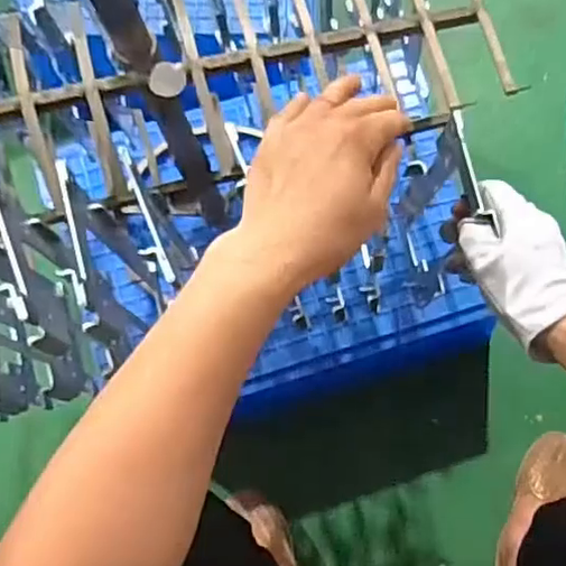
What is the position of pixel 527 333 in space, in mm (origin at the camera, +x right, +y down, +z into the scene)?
(158, 32, 399)

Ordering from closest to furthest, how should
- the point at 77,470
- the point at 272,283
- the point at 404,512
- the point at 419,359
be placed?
1. the point at 77,470
2. the point at 272,283
3. the point at 404,512
4. the point at 419,359

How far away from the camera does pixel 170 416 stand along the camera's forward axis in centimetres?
32.3

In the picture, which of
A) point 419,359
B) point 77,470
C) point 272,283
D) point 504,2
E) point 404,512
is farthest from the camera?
point 419,359

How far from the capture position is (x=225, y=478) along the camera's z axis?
1.05 meters

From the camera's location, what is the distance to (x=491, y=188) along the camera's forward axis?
454 millimetres

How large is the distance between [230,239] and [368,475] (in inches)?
31.42

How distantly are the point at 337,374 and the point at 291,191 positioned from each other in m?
0.75

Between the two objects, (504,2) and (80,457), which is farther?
(504,2)

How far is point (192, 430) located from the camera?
12.99 inches

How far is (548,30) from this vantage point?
0.92 metres

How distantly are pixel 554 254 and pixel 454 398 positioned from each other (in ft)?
2.16

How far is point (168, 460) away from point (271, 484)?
780mm

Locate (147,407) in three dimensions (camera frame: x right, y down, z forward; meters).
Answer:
(-0.063, 0.061, 0.323)

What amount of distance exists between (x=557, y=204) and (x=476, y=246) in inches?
21.00

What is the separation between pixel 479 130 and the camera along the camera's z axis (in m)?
0.94

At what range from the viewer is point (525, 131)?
2.998 feet

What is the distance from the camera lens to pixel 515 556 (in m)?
0.65

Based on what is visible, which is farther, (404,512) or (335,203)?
(404,512)

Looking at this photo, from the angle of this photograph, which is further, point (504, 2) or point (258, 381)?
point (504, 2)

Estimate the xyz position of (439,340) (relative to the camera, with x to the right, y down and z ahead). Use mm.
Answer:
(259, 95, 1038)

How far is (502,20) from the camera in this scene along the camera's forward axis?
0.95 meters

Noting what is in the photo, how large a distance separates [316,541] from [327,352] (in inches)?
10.59
